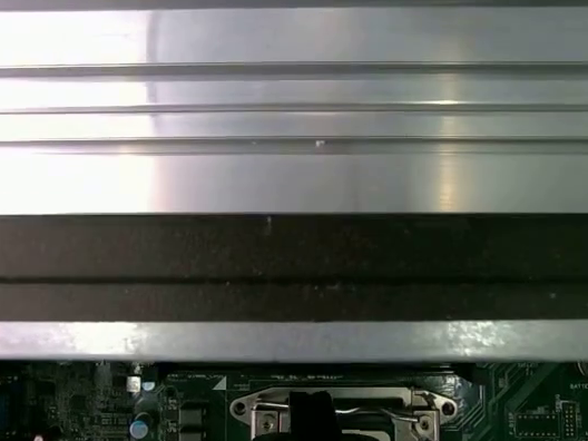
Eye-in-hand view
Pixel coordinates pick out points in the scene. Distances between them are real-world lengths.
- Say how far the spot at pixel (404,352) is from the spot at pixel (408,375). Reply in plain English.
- I'd say 6.1 in.
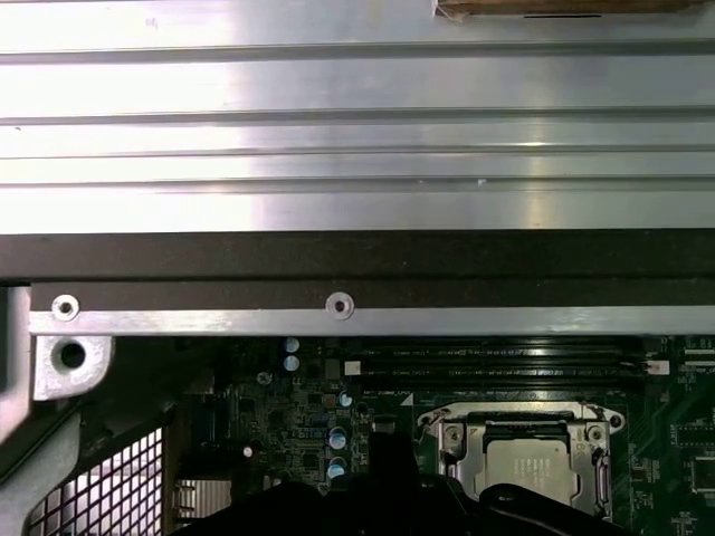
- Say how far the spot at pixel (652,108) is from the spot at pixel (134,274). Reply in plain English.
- I'd say 11.5 in.
